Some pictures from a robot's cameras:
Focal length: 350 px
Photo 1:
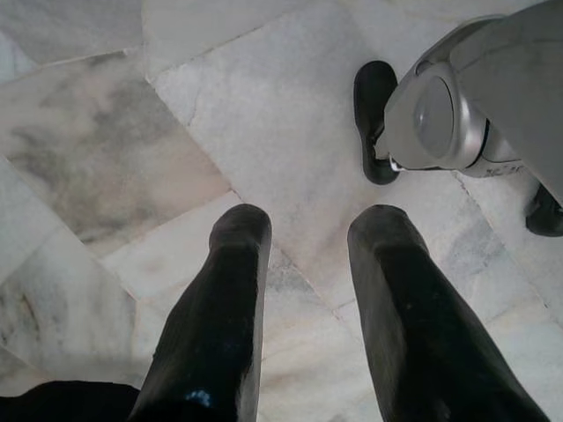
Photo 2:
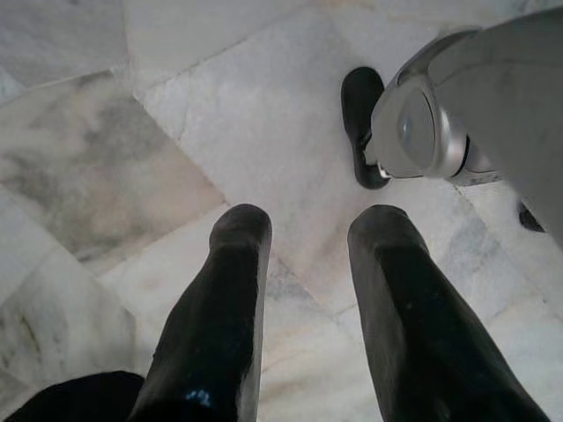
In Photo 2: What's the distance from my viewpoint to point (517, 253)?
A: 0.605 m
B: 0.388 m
A
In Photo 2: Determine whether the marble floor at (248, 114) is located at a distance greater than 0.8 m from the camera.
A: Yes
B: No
B
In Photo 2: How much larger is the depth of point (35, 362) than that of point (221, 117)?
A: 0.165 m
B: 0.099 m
A
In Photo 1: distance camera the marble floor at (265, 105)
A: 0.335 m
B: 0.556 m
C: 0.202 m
B
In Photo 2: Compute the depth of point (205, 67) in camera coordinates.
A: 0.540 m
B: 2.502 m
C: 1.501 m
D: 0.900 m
A
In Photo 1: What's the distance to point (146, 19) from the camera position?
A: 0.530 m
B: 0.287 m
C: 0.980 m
A
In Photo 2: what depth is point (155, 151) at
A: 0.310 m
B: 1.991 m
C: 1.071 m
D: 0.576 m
D
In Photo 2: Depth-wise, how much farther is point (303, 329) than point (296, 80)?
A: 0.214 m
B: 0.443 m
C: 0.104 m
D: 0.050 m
C
